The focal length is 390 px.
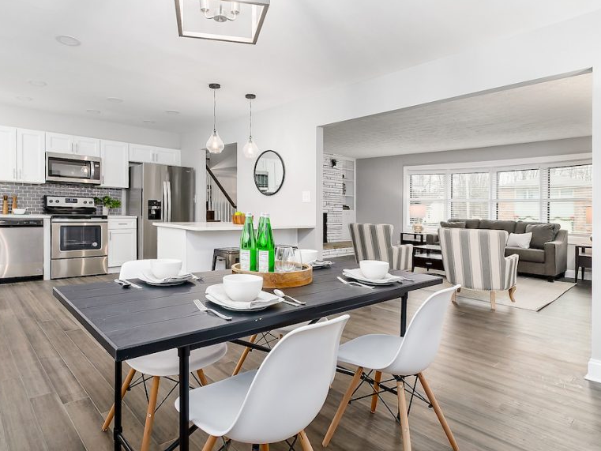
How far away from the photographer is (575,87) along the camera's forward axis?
14.4 feet

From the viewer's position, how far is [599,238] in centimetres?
275

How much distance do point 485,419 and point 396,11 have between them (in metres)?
2.54

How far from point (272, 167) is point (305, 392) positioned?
4258 millimetres

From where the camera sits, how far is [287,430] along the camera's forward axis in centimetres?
113

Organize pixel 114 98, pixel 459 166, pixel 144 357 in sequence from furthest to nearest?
1. pixel 459 166
2. pixel 114 98
3. pixel 144 357

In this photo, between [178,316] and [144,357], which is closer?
[178,316]

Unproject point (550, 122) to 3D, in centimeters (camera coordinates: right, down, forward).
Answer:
(363, -151, 598)

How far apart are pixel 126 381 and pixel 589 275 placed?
7.26 meters

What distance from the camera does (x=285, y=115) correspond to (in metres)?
5.00

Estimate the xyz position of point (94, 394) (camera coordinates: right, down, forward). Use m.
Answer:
(-1.14, 0.93, 2.10)

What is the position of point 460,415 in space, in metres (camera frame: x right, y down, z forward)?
(0.80, 0.96, 2.09)

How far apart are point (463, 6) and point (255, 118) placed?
3214 millimetres

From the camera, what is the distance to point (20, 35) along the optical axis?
114 inches

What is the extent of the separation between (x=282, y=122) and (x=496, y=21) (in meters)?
2.72

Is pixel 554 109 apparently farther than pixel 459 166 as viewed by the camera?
No

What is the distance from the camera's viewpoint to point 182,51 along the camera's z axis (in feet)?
10.9

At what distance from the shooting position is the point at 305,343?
1.05 meters

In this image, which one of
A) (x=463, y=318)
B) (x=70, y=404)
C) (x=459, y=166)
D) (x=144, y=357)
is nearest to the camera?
(x=144, y=357)

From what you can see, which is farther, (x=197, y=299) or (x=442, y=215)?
(x=442, y=215)

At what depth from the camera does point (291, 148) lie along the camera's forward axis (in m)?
4.92

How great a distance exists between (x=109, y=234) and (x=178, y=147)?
2.11 metres

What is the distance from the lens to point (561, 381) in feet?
8.56
